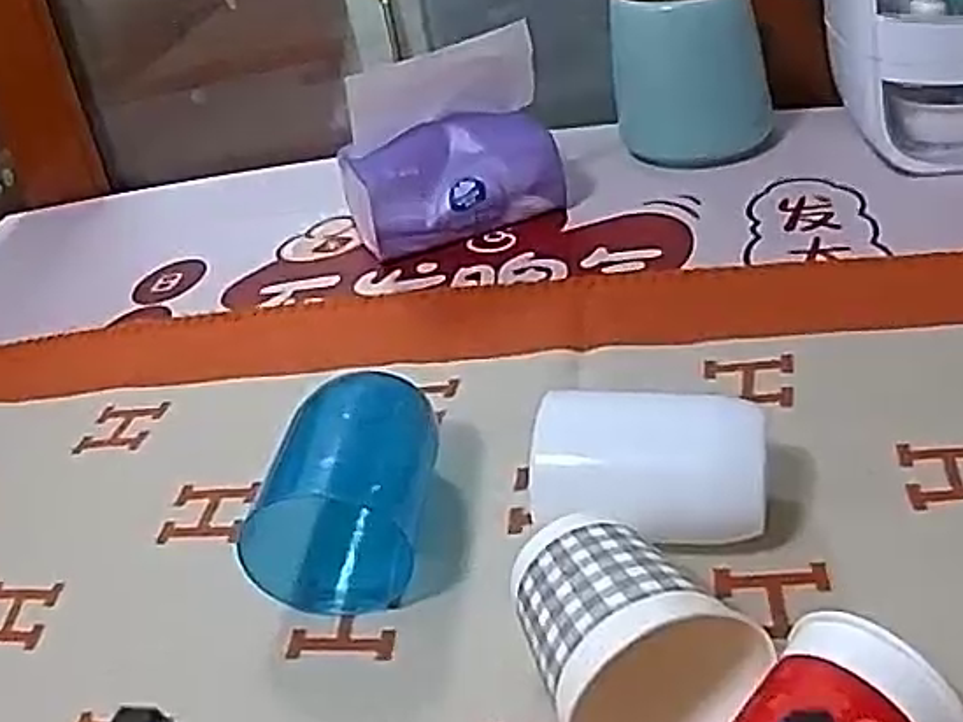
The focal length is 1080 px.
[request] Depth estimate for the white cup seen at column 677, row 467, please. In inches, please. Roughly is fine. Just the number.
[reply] 16
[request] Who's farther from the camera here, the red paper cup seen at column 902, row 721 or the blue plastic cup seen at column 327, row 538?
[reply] blue plastic cup
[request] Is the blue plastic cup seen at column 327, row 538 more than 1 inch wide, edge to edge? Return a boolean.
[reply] true
